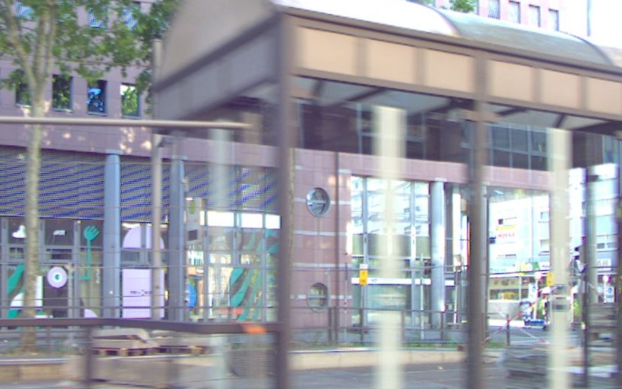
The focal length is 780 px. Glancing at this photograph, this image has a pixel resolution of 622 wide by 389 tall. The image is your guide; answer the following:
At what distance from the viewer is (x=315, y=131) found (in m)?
6.08

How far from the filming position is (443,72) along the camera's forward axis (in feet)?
15.3

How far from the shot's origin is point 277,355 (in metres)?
3.85

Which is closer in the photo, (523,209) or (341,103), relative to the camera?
(341,103)

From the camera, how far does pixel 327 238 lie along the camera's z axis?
116 feet

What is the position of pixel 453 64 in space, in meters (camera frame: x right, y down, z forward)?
(0.77, -0.69, 4.75)

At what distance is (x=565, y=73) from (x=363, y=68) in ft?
5.21

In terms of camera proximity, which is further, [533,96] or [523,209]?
[523,209]

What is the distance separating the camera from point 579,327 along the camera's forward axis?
34.3ft

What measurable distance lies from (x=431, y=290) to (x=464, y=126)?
3441 cm

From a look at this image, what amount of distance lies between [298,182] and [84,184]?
9.90 meters

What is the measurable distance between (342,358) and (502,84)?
12732 millimetres

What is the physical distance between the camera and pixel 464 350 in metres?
4.66

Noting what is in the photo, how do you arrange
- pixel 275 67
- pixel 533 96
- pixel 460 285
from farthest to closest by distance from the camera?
pixel 533 96, pixel 460 285, pixel 275 67

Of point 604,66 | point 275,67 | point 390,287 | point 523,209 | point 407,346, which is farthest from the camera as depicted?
point 523,209

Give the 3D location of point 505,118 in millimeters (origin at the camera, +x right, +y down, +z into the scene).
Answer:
(1624, -609, 7313)

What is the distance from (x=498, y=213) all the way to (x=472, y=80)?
7537 centimetres

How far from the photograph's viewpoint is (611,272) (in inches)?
215

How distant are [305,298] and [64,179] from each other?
1177 centimetres

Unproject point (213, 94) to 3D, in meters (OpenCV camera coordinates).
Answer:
(-0.58, -0.56, 4.62)

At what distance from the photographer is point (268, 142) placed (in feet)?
13.0

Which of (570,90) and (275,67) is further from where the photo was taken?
(570,90)

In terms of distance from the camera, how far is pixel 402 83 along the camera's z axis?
4452 millimetres
